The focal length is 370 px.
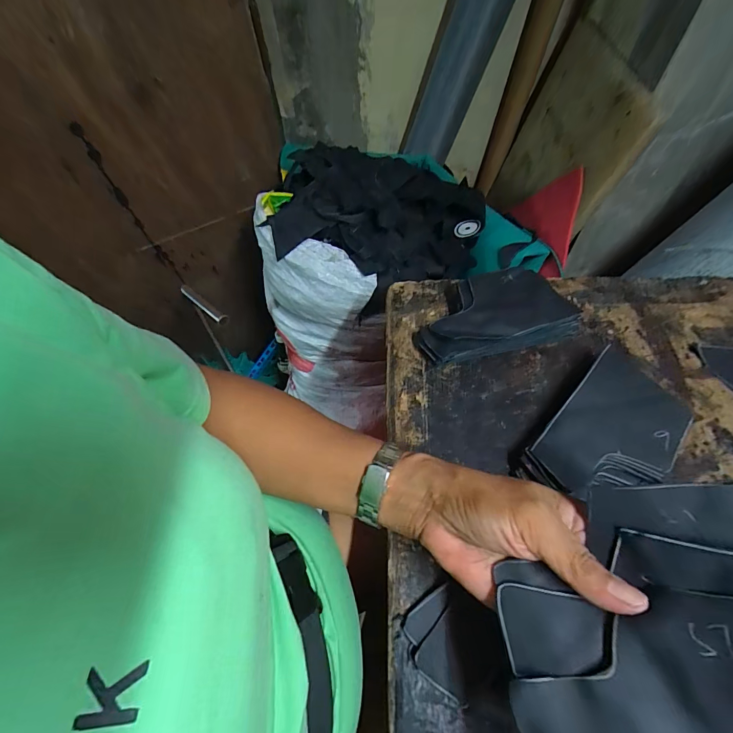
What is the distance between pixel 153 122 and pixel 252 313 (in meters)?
0.448

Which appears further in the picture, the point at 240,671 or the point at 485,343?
the point at 485,343

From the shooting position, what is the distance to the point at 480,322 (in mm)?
341

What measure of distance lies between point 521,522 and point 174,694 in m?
0.160

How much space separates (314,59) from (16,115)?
0.490m

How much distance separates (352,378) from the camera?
2.462 ft

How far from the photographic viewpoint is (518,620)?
0.190 metres

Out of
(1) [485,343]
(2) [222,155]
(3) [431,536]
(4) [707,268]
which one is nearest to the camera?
(3) [431,536]

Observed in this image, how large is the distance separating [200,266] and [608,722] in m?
0.977

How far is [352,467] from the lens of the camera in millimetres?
251

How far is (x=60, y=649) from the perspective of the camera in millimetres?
109

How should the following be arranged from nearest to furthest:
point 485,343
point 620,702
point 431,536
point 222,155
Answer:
point 620,702
point 431,536
point 485,343
point 222,155

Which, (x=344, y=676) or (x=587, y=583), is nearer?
(x=587, y=583)

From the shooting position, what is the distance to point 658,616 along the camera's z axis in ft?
0.544

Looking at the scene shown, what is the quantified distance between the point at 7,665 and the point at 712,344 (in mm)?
502

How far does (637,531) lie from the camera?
179 millimetres

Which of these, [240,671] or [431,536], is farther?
[431,536]

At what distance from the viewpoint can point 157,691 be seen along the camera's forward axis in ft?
0.371

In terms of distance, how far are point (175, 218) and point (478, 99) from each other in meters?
0.637

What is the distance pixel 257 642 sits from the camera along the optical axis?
151mm

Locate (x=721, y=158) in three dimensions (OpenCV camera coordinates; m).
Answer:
(0.462, -0.270, 0.475)

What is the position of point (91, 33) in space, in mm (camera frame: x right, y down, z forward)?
(-385, -466, 512)

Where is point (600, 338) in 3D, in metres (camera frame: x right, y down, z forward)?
(0.228, -0.027, 0.357)
